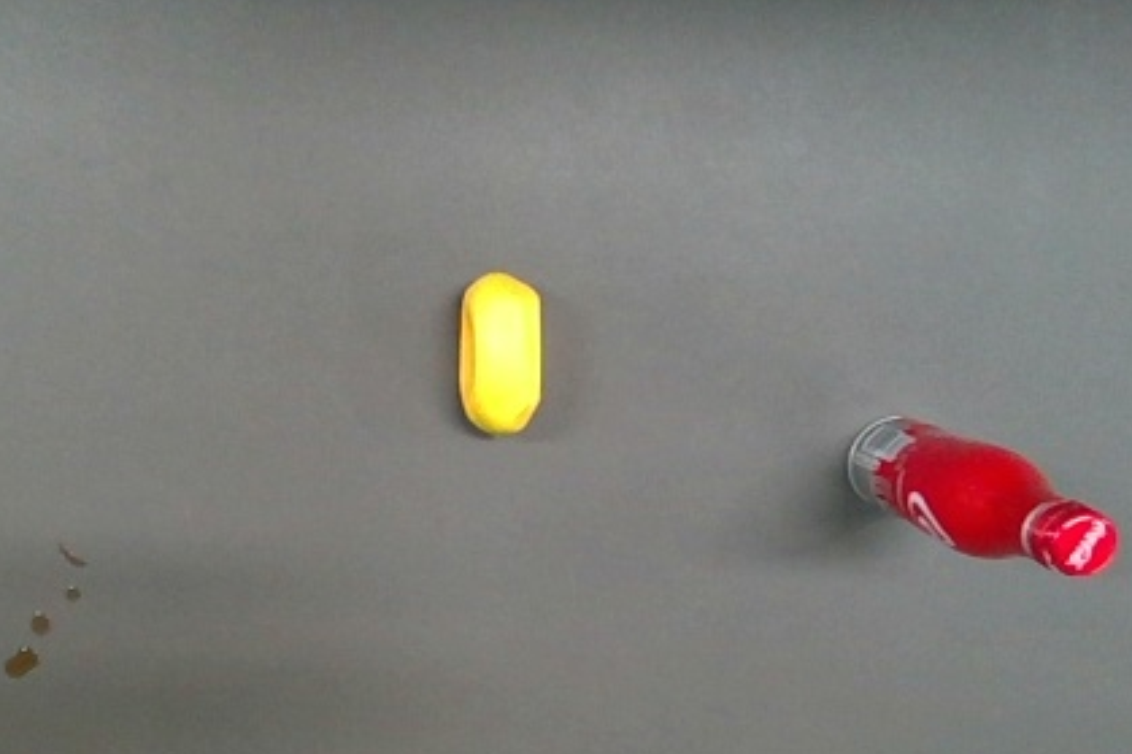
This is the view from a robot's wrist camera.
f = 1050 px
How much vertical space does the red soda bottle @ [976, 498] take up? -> 18.0 cm
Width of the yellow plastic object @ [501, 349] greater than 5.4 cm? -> no
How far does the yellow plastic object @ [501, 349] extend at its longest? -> 8.1 cm
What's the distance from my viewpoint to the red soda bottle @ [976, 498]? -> 45.8 cm
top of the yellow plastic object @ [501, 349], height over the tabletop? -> 4.2 cm
